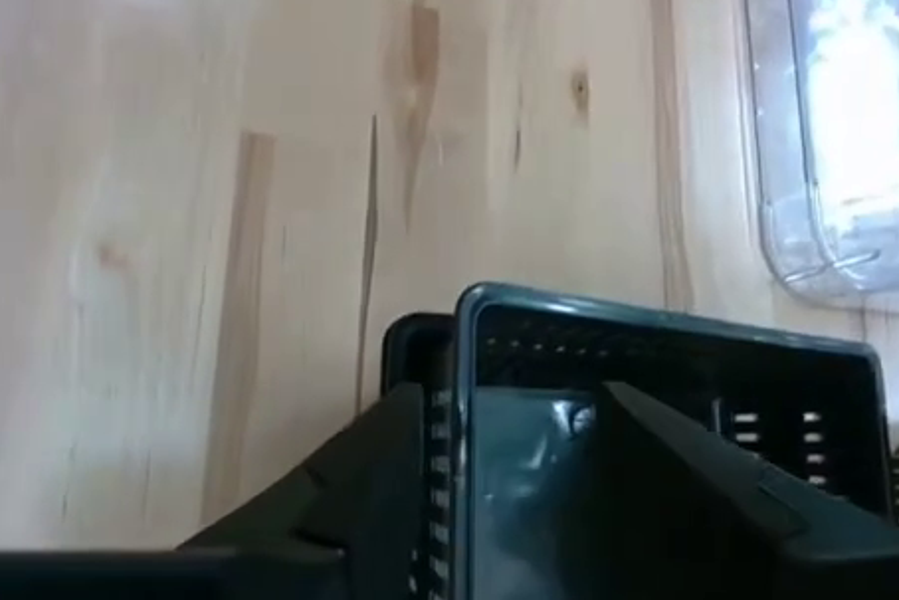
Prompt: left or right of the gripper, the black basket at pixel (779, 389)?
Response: right

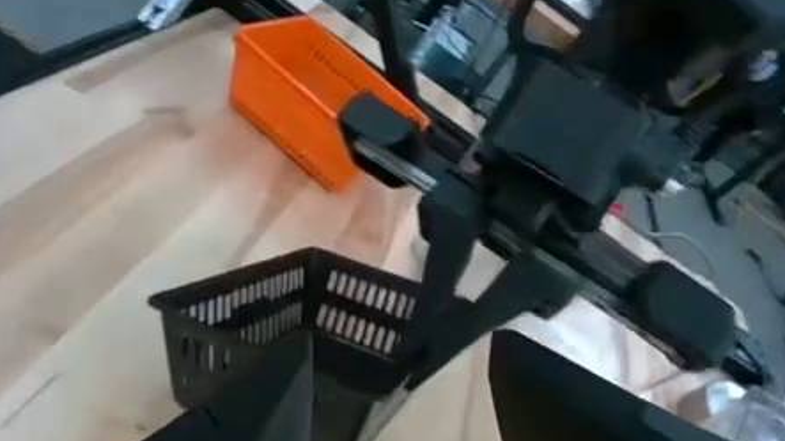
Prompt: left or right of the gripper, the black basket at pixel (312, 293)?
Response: left

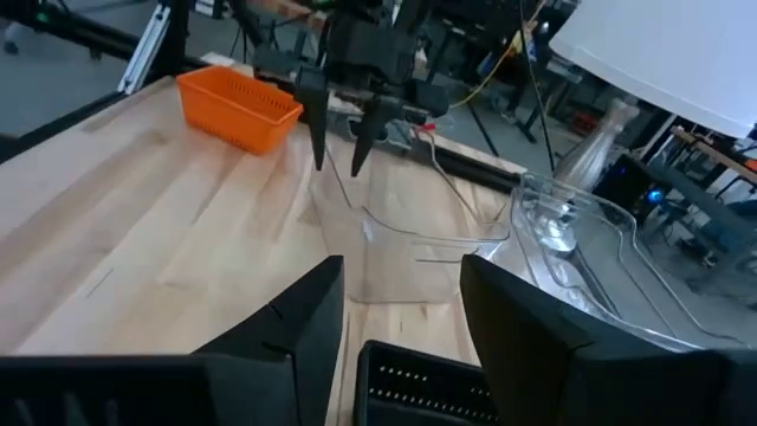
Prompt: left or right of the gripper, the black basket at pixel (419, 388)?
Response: right

